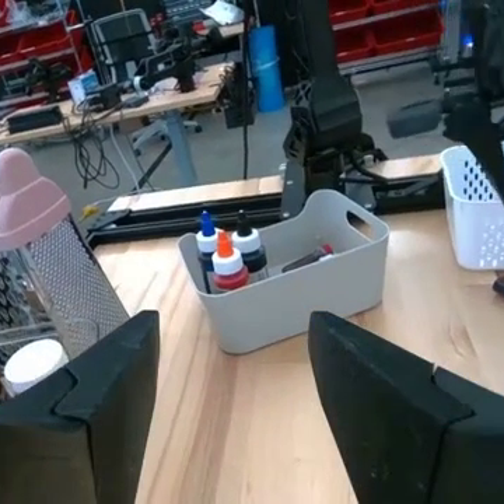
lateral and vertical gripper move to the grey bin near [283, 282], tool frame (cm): right: 7; down: 11
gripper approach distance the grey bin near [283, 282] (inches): 11
